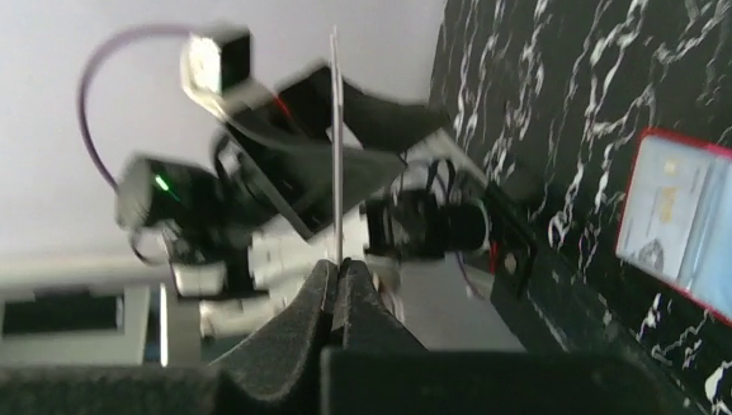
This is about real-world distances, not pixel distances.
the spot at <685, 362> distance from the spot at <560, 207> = 7 in
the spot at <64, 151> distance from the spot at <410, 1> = 22 in
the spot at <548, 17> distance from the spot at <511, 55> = 3 in
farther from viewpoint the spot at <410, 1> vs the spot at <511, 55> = the spot at <410, 1>
